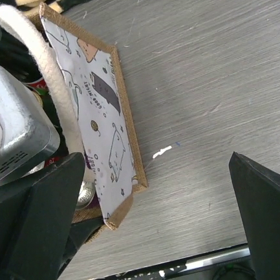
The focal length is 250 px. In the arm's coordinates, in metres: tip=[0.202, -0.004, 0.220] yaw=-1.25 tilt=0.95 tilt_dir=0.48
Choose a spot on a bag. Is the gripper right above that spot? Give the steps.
Bag: at (125, 108)
Where the gripper would land: (189, 148)
Offset right in the image ≈ -0.091 m
Offset up in the image ≈ 0.059 m
Image right, in the arm's axes = (cos(yaw), sin(yaw)) = (cos(-1.25), sin(-1.25)) = (0.315, -0.949)
Image up, in the arm's axes = (-sin(yaw), cos(yaw)) = (0.949, 0.315)
Move = offset right × image right + offset up × image up = -0.091 × (0.315, -0.949) + 0.059 × (0.949, 0.315) = (0.027, 0.105) m
Target = tip + move = (0.202, -0.004) + (0.027, 0.105) = (0.229, 0.101) m
Distance to move = √(0.027² + 0.105²) = 0.108 m
Lined up (within 0.02 m)? 0.108 ≥ 0.02, so no
